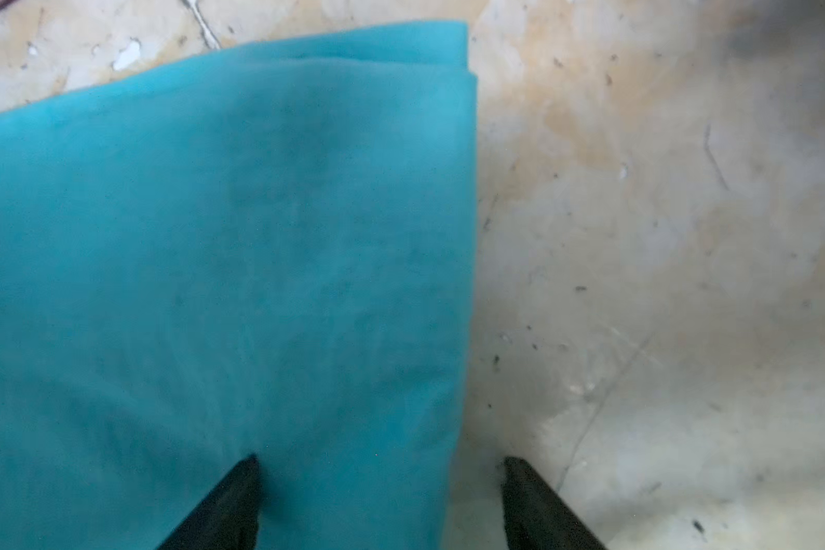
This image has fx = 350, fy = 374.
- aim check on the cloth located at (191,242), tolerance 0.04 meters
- No.
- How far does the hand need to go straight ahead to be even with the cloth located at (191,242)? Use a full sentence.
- The approach depth from the fingertips to the cloth located at (191,242) is about 3.1 centimeters.
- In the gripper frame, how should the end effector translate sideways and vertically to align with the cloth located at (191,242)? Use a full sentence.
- It's 5.7 centimeters left and 5.2 centimeters up in the gripper's frame.
